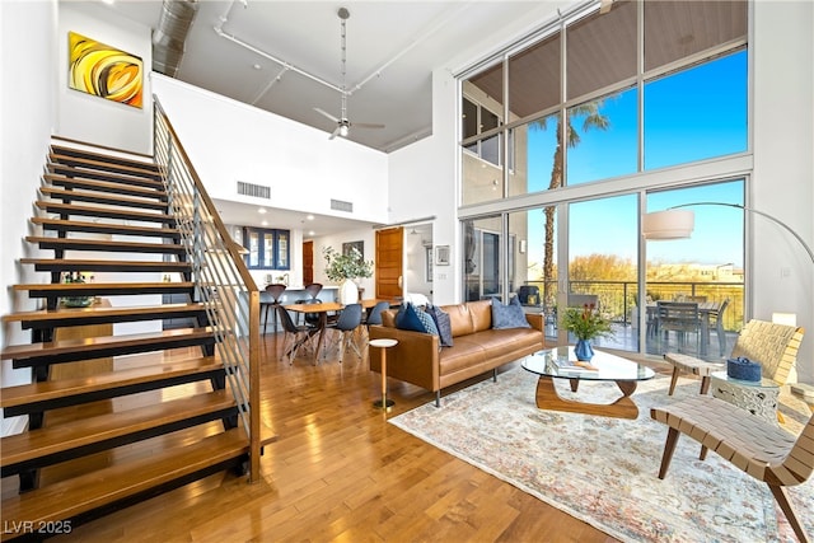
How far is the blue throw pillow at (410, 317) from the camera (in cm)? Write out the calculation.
Endpoints: (395, 325), (424, 325)
Physical span ≈ 28.9 cm
Span in pixels = 424 − 395 = 29 px
Focal length ≈ 340 px
Distance = focal length × physical span / span in pixels = 340 × 28.9 / 29 = 338.8 cm
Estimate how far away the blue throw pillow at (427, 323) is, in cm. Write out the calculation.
Endpoints: (420, 308), (434, 335)
Physical span ≈ 30.1 cm
Span in pixels = √((434 − 420)² + (335 − 308)²) = 30 px
Distance = focal length × physical span / span in pixels = 340 × 30.1 / 30 = 341.1 cm
